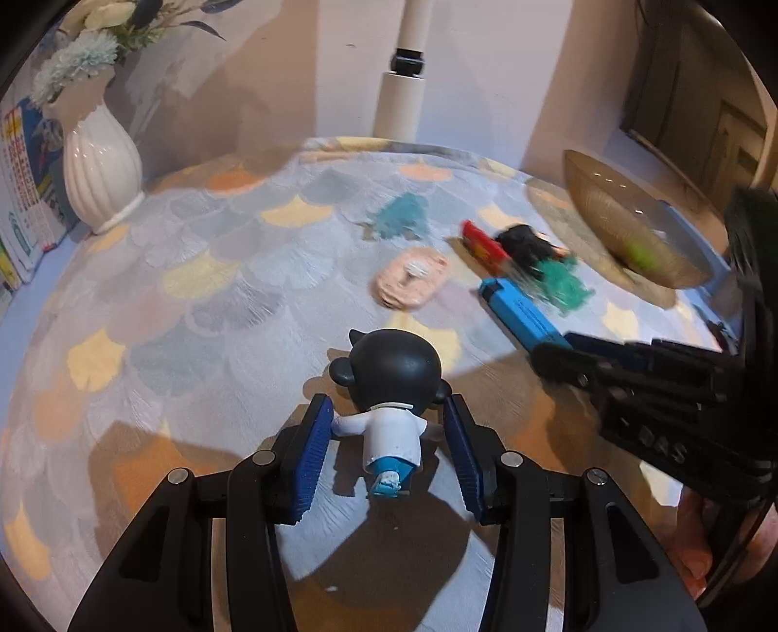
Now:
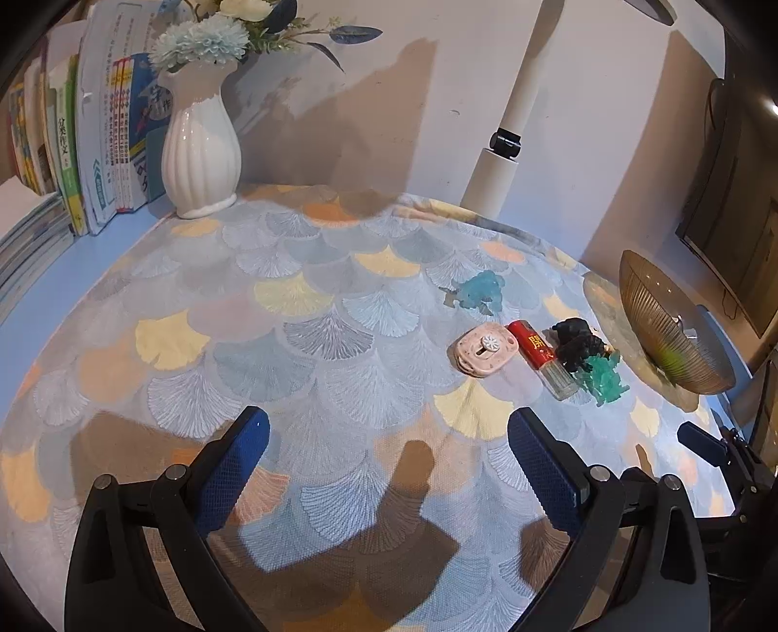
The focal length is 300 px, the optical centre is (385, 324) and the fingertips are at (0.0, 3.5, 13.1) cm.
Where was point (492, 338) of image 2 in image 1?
[417, 264]
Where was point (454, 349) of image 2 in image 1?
[375, 284]
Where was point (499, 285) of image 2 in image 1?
[420, 205]
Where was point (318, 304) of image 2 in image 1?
[225, 276]
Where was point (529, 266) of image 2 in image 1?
[459, 181]
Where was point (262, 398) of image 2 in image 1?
[182, 391]
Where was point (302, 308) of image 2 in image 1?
[210, 285]
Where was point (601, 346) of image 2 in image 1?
[551, 250]
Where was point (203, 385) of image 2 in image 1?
[129, 394]
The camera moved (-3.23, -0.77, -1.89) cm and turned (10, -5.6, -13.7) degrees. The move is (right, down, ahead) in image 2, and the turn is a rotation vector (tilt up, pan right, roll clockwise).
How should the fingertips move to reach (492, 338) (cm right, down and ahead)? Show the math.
In image 1: (417, 264)
Lens distortion: too large to triangulate
Depth by eye ≈ 20.3 cm
Right of the camera ≈ 7.5 cm
Down from the camera ≈ 1.0 cm
From the fingertips = (right, down, depth) - fingertips = (7.5, 1.0, 20.3) - (0.0, 3.5, 13.1) = (7.5, -2.5, 7.2) cm
Between the fingers? no
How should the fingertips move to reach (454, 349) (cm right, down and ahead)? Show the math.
In image 1: (375, 284)
Lens distortion: small
With the camera's turn undone = (375, 284) rotated by (-10, 5.6, 13.7) degrees = (408, 338)
Shift in x = 408 - 454 = -46 px
Pixels from centre = 408 - 385 = 23 px
Depth = (focal length × move right - pixels from centre × move ahead) / shift = (300 × (-3.23) - 23 × (-1.89)) / (-46) = (-969 - (-43.47)) / (-46) = -925.53 / (-46) = 20.1 cm
Right of the camera = (x - centre x) × depth / focal length = (454 - 385) × 20.1 / 300 = 4.6 cm
Down from the camera = (y - centre y) × depth / focal length = (349 - 324) × 20.1 / 300 = 1.7 cm
From the fingertips = (right, down, depth) - fingertips = (4.6, 1.7, 20.1) - (0.0, 3.5, 13.1) = (4.6, -1.8, 7.0) cm
Between the fingers? no
